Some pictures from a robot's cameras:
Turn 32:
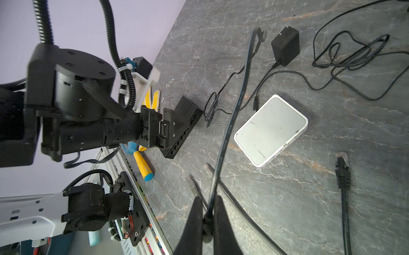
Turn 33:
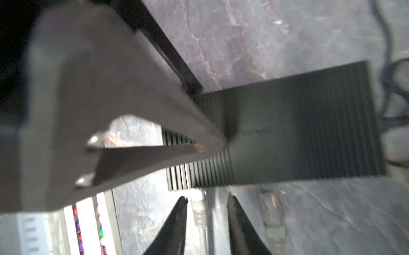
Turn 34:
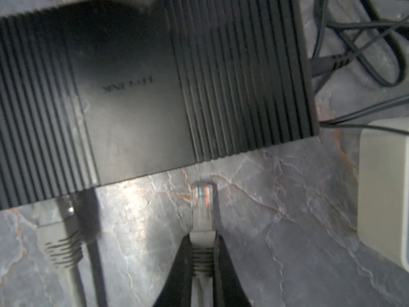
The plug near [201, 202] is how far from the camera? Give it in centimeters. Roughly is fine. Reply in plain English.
Roughly 9 cm.
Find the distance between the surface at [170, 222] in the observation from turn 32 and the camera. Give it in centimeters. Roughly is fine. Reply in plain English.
That's 32 cm.
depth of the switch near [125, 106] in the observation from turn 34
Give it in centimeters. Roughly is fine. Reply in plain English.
I'd say 7 cm.
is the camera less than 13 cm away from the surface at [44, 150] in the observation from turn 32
No.
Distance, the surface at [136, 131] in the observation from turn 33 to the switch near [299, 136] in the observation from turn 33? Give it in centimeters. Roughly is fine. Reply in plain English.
It's about 14 cm.
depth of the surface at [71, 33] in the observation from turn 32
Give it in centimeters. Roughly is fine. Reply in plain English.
I'd estimate 41 cm.
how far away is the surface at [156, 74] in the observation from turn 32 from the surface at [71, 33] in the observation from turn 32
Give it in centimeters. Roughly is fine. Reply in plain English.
36 cm or so.
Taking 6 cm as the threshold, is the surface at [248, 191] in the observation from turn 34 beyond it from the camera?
Yes.
